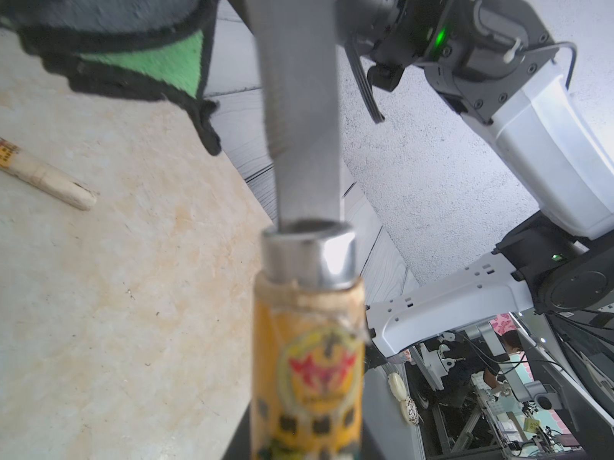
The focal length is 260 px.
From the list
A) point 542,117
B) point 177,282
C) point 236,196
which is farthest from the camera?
point 236,196

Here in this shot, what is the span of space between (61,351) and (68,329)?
1.7 centimetres

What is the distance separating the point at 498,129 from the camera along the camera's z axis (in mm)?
228

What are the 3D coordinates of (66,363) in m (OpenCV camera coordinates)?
(-0.193, 0.100, 0.191)

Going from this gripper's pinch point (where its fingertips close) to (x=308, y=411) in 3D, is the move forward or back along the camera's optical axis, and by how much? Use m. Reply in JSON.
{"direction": "back", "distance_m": 0.050}

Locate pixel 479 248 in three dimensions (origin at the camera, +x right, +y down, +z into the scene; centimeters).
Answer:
(40.6, 4.2, 63.3)

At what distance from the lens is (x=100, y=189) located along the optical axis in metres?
0.290

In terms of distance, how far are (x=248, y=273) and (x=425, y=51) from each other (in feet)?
1.223

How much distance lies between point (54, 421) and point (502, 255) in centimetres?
44.5

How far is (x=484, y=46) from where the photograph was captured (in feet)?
0.650

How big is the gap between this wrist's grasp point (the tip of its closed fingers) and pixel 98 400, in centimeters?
21.2

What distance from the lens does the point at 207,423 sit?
265 mm

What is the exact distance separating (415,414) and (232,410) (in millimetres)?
666

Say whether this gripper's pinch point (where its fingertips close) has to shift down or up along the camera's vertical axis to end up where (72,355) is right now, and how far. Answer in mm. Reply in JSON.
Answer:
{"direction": "down", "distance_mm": 41}

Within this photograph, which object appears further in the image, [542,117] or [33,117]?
[33,117]

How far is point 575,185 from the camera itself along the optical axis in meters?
0.238

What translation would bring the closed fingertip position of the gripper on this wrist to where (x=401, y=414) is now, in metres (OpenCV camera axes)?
(0.270, 0.437, 0.630)

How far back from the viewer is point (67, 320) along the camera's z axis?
8.07 inches

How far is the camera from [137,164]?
0.357 metres

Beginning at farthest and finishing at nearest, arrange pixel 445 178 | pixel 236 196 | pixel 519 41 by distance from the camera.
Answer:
pixel 445 178, pixel 236 196, pixel 519 41

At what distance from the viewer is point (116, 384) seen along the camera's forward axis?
21.3 centimetres

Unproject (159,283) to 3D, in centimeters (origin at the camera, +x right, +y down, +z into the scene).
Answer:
(-17.7, 6.0, 29.6)

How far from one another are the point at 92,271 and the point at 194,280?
0.394 feet

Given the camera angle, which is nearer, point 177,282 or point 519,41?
point 519,41

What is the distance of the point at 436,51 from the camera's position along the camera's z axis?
0.209 meters

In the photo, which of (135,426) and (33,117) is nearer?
(135,426)

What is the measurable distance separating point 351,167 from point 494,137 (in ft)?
1.348
